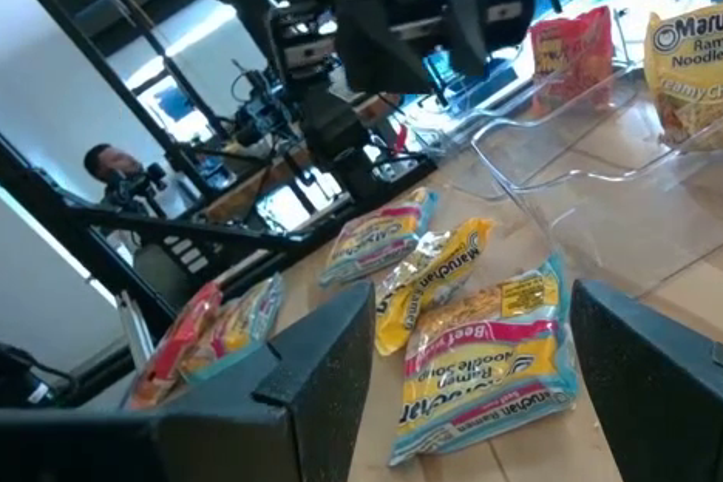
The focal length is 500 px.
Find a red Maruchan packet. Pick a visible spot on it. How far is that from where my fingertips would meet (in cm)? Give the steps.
Where the fingertips would meet: pixel (485, 308), depth ≈ 10.9 cm
Red Maruchan packet: pixel (572, 40), depth ≈ 57.6 cm
Forward = object depth - fingertip depth = 57.6 - 10.9 = 46.7 cm
Right of the fingertips ≈ 14.5 cm
Down from the fingertips ≈ -22.7 cm
Straight-line distance = √(forward² + right² + down²) = √(46.7² + 14.5² + (-22.7)²) = 53.9 cm
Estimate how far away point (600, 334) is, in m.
0.094
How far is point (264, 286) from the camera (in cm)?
59.8
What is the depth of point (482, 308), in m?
0.339
